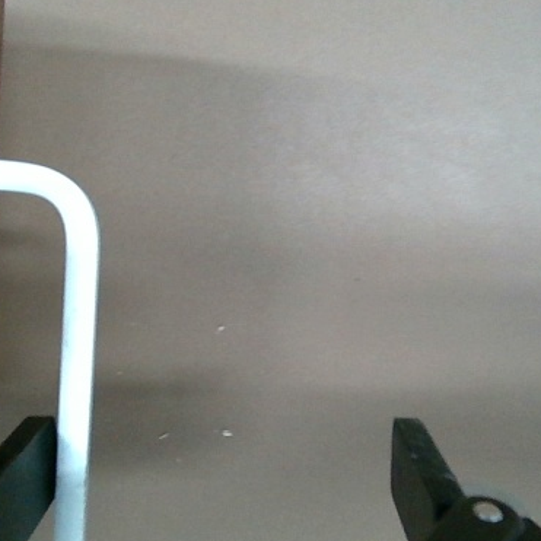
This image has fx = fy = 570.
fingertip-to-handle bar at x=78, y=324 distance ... 6 centimetres
